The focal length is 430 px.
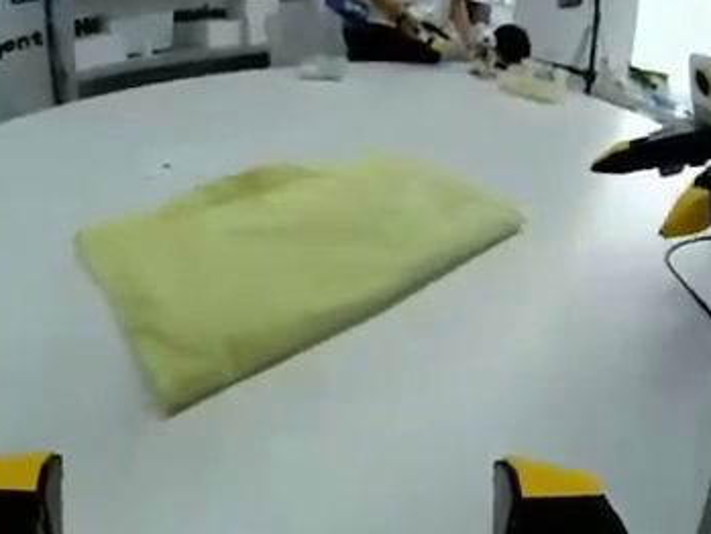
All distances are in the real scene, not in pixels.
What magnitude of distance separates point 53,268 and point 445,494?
315mm

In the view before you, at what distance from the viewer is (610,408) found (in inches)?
8.96

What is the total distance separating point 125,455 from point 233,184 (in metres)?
0.280

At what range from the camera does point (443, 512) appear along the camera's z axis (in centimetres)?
17.0

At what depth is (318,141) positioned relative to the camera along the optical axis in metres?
0.575

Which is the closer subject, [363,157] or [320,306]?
[320,306]

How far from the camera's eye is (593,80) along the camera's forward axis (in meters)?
1.858

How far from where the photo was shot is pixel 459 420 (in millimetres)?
215

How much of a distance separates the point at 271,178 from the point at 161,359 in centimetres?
24.7

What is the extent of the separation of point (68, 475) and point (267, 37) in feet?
7.548

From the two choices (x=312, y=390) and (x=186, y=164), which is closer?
(x=312, y=390)

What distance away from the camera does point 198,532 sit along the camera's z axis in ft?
0.482

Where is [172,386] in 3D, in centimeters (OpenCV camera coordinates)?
(-9.2, 6.1, 20.0)

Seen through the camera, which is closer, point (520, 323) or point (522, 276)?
point (520, 323)

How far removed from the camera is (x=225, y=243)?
0.324 meters

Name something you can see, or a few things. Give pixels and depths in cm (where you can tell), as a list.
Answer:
- white table (292, 518): 16.0 cm
- folded yellow garment (282, 268): 29.9 cm
- cable (693, 288)

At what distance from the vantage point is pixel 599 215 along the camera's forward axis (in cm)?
48.0

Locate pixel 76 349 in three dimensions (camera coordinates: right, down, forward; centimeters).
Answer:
(-16.6, 5.0, 21.8)
